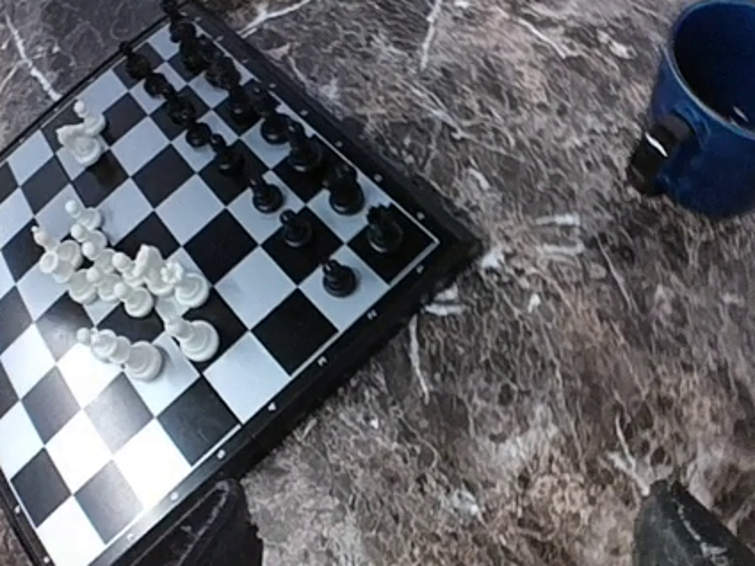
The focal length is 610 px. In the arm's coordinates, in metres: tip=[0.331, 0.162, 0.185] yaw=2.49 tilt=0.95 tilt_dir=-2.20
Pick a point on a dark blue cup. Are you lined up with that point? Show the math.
Dark blue cup: pixel (743, 91)
Spot straight below the gripper: (461, 516)
Gap right in the picture ≈ 0.162 m
Gap up in the picture ≈ 0.208 m
Picture right, in the arm's axes = (cos(yaw), sin(yaw)) = (cos(2.49), sin(2.49)) = (-0.795, 0.606)
Picture up, in the arm's axes = (-sin(yaw), cos(yaw)) = (-0.606, -0.795)
Move = gap right · picture right + gap up · picture up = 0.162 · (-0.795, 0.606) + 0.208 · (-0.606, -0.795) = (-0.255, -0.067) m
Target = tip + move = (0.331, 0.162) + (-0.255, -0.067) = (0.076, 0.095) m
Distance to move = √((-0.255)² + (-0.067)²) = 0.264 m
Lined up (within 0.02 m)? 0.264 ≥ 0.02, so no
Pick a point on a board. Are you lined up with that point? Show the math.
Board: pixel (95, 454)
Spot straight below the gripper: (461, 516)
Gap right in the picture ≈ -0.178 m
Gap up in the picture ≈ 0.014 m
Picture right, in the arm's axes = (cos(yaw), sin(yaw)) = (cos(2.49), sin(2.49)) = (-0.795, 0.606)
Picture up, in the arm's axes = (-sin(yaw), cos(yaw)) = (-0.606, -0.795)
Move = gap right · picture right + gap up · picture up = -0.178 · (-0.795, 0.606) + 0.014 · (-0.606, -0.795) = (0.133, -0.119) m
Target = tip + move = (0.331, 0.162) + (0.133, -0.119) = (0.464, 0.043) m
Distance to move = √(0.133² + (-0.119)²) = 0.178 m
Lined up (within 0.02 m)? 0.178 ≥ 0.02, so no
